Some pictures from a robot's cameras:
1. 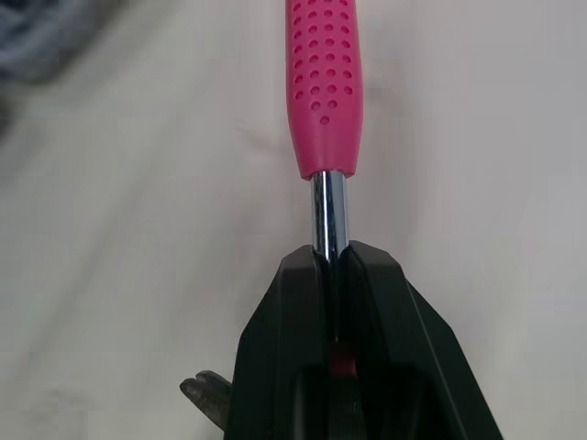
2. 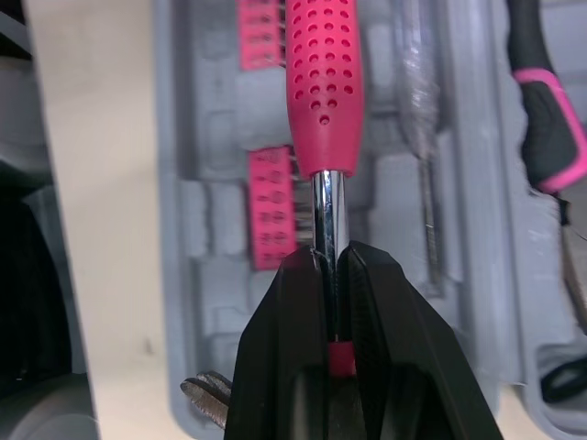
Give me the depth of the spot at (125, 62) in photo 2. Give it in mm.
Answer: Approximately 170mm.
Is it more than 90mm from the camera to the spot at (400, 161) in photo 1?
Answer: Yes.
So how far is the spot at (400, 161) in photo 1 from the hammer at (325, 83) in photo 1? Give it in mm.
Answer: Approximately 51mm.
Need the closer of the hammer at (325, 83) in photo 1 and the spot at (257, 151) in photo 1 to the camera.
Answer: The hammer at (325, 83) in photo 1.
